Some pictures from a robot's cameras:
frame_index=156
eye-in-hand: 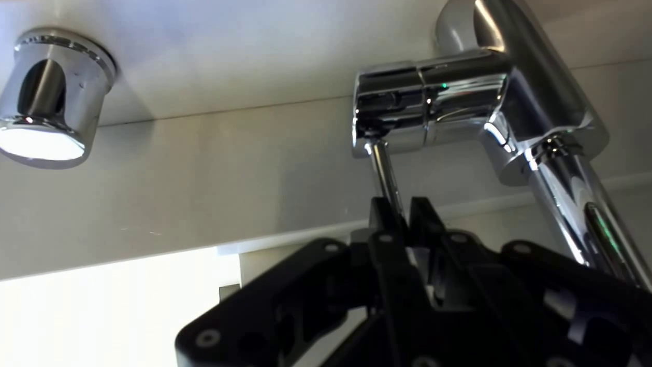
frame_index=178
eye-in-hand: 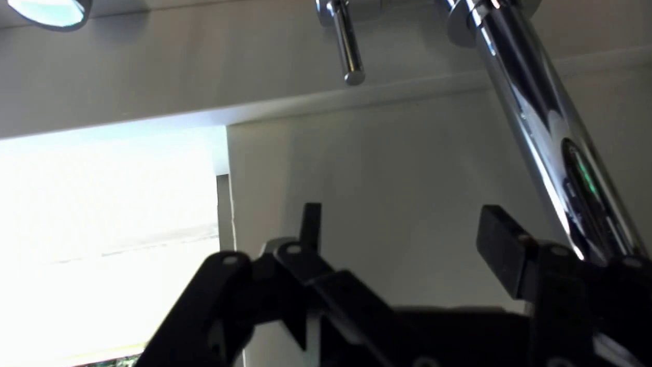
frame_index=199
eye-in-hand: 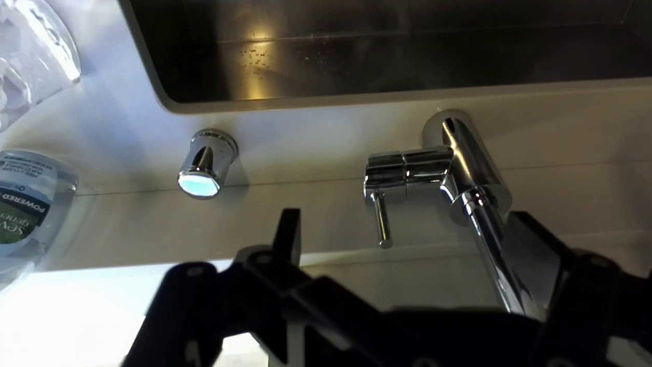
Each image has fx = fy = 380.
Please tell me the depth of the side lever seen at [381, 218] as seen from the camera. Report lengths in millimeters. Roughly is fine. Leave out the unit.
323

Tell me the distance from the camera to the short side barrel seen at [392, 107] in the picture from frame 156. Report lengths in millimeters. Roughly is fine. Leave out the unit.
190

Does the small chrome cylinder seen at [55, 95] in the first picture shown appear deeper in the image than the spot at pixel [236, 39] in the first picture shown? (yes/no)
No.

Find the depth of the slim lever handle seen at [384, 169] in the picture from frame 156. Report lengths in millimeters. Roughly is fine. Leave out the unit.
187

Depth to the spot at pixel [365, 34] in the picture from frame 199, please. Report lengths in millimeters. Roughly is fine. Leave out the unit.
489

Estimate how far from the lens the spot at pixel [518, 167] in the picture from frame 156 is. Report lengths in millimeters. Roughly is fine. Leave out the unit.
190

